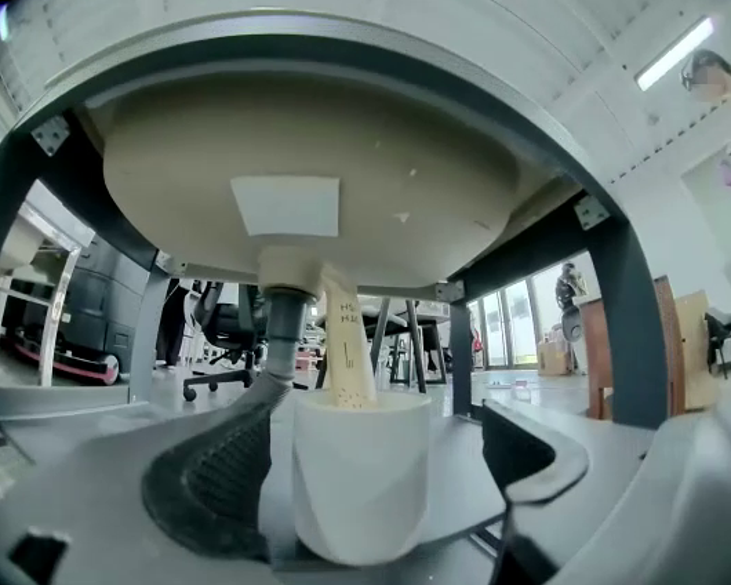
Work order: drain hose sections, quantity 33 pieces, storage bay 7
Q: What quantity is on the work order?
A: The work order lists 33 pieces.
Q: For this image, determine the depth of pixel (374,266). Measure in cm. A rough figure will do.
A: 25 cm
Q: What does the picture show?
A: It shows the underside of a basin in a dark frame, with a beige tube leading down into a white container in a bright workspace.
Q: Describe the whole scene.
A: The view is from beneath a pale basin held in a dark metal frame, with a grey pipe and a beige tube below it. The beige tube has handwritten marks and goes down into a white, round container between the black and grey gripper parts. Behind the frame is a bright indoor space with an office chair, glass doors and other furniture.
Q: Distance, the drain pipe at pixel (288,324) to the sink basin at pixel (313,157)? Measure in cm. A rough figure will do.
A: 15 cm
